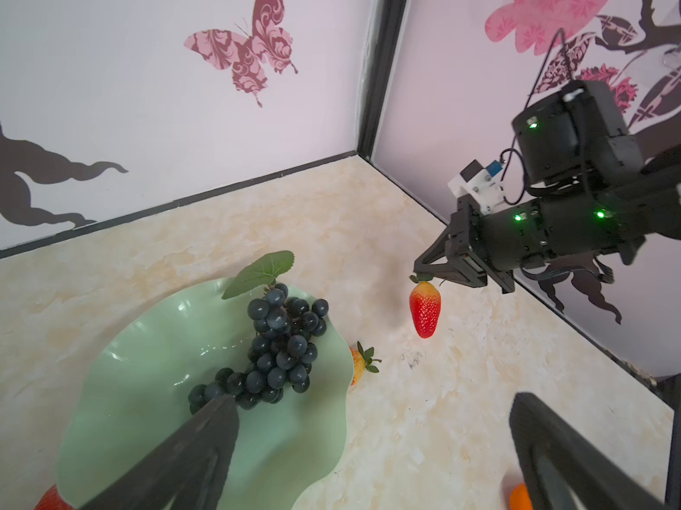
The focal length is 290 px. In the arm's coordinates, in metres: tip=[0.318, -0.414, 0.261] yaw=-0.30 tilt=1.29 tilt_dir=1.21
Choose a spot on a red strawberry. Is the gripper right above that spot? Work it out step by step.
Red strawberry: at (424, 309)
Where the gripper would land: below the picture
Gap right in the picture: about 0.099 m
Gap up in the picture: about 0.161 m
Picture right, in the arm's axes = (cos(yaw), sin(yaw)) = (cos(-0.30), sin(-0.30)) = (0.955, -0.296)
Picture up, in the arm's axes = (-sin(yaw), cos(yaw)) = (0.296, 0.955)
Move = gap right * picture right + gap up * picture up = 0.099 * (0.955, -0.296) + 0.161 * (0.296, 0.955) = (0.142, 0.124) m
Target = tip + move = (0.318, -0.414) + (0.142, 0.124) = (0.460, -0.290) m
Distance to move = sqrt(0.142^2 + 0.124^2) = 0.189 m
Lined up (within 0.02 m)? 0.189 >= 0.02, so no
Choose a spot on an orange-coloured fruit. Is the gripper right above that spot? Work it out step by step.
Orange-coloured fruit: at (519, 501)
Where the gripper would land: below the picture
Gap right in the picture: about 0.201 m
Gap up in the picture: about 0.015 m
Picture right, in the arm's axes = (cos(yaw), sin(yaw)) = (cos(-0.30), sin(-0.30)) = (0.955, -0.296)
Picture up, in the arm's axes = (-sin(yaw), cos(yaw)) = (0.296, 0.955)
Move = gap right * picture right + gap up * picture up = 0.201 * (0.955, -0.296) + 0.015 * (0.296, 0.955) = (0.196, -0.045) m
Target = tip + move = (0.318, -0.414) + (0.196, -0.045) = (0.514, -0.459) m
Distance to move = sqrt(0.196^2 + (-0.045)^2) = 0.201 m
Lined up (within 0.02 m)? 0.201 >= 0.02, so no
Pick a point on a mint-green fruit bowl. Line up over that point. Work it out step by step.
Mint-green fruit bowl: at (141, 382)
Where the gripper would land: below the picture
Gap right in the picture: about -0.173 m
Gap up in the picture: about 0.087 m
Picture right, in the arm's axes = (cos(yaw), sin(yaw)) = (cos(-0.30), sin(-0.30)) = (0.955, -0.296)
Picture up, in the arm's axes = (-sin(yaw), cos(yaw)) = (0.296, 0.955)
Move = gap right * picture right + gap up * picture up = -0.173 * (0.955, -0.296) + 0.087 * (0.296, 0.955) = (-0.139, 0.134) m
Target = tip + move = (0.318, -0.414) + (-0.139, 0.134) = (0.179, -0.280) m
Distance to move = sqrt((-0.139)^2 + 0.134^2) = 0.193 m
Lined up before the move (within 0.02 m)? 0.193 >= 0.02, so no
